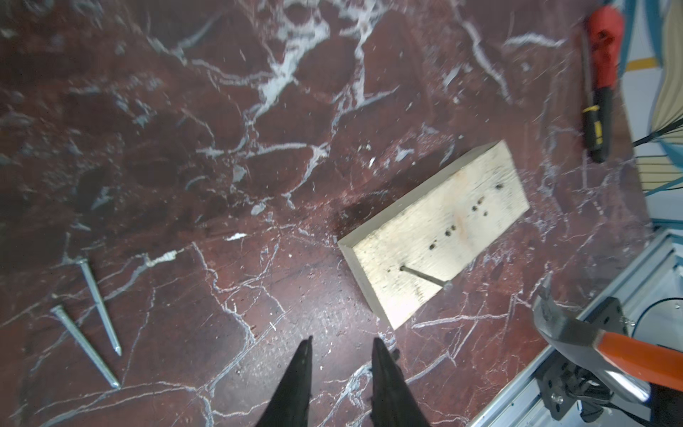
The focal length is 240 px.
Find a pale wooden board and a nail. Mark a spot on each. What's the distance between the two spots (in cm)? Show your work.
Pale wooden board: at (392, 242), depth ≈ 20.6 cm
Nail: at (84, 261), depth ≈ 16.4 cm
Offset across the image ≈ 22.0 cm
Depth offset = 20.6 - 16.4 = 4.2 cm
Distance = √(offset across the image² + depth offset²) = √(22.0² + 4.2²) = 22.4 cm
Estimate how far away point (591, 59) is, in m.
0.38
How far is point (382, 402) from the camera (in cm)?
7.0
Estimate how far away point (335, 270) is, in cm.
23.0
